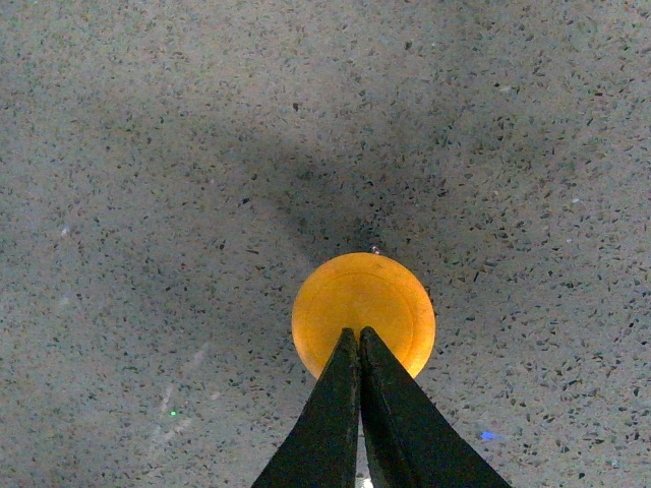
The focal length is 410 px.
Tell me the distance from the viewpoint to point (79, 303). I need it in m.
0.210
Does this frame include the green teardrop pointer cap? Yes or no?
no
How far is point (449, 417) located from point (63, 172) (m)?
0.227
